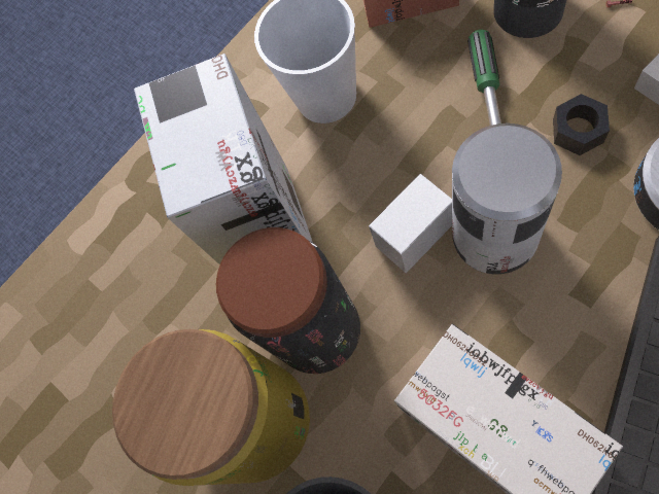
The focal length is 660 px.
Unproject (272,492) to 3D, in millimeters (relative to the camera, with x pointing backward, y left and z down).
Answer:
(-481, 41, 178)

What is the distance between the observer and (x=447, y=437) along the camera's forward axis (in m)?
0.403

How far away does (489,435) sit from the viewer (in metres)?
0.399

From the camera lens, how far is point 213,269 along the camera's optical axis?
546 millimetres

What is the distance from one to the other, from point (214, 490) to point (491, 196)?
0.961 ft

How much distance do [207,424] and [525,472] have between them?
0.188 metres

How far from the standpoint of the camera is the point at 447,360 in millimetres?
418

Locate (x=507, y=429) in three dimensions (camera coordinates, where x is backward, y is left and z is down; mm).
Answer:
(-398, -108, 111)

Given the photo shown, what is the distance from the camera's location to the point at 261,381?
1.250 ft

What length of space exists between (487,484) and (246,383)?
0.664 ft

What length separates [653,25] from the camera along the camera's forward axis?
1.797 ft

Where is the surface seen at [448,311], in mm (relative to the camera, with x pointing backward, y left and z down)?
(-501, -91, 49)

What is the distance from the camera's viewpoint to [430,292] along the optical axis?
0.508m

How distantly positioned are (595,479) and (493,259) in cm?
15.7

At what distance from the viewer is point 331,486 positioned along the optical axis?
38.9 cm

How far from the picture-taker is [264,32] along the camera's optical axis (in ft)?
1.674
